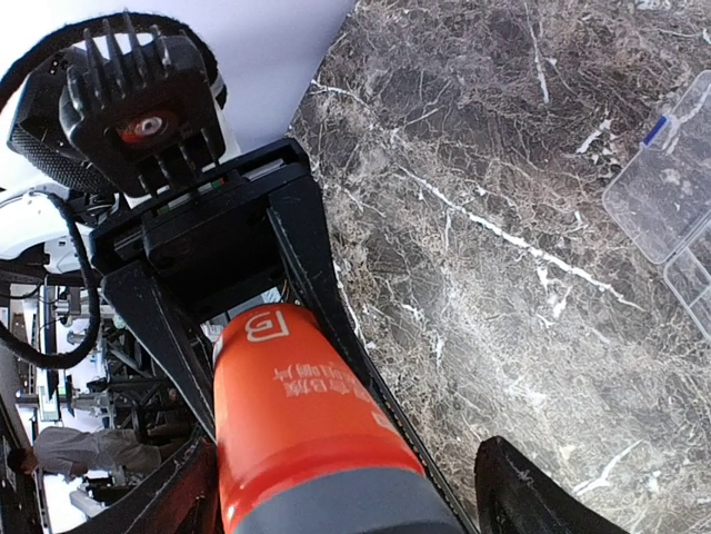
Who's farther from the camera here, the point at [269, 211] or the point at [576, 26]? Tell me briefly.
The point at [576, 26], it's more distant.

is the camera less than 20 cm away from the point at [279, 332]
yes

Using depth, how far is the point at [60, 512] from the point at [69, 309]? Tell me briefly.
276.7 cm

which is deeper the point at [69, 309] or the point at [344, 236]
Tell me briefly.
The point at [69, 309] is the more distant one.

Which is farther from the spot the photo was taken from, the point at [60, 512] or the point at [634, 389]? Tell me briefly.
The more distant is the point at [60, 512].

